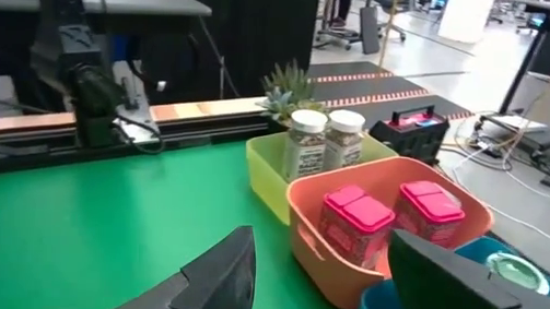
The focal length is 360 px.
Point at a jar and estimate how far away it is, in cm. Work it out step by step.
Position in the image: (347, 120)
Opposite edges: (326, 139), (361, 142)
Apparent size = sqrt((361 - 326)**2 + (142 - 139)**2) = 35 px
Real size ~ 4.8 cm
Depth = focal length * real size / apparent size = 360 * 4.8 / 35 = 49.4 cm
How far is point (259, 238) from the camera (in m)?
0.43
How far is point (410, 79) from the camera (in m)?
4.15
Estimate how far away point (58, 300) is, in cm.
32.6
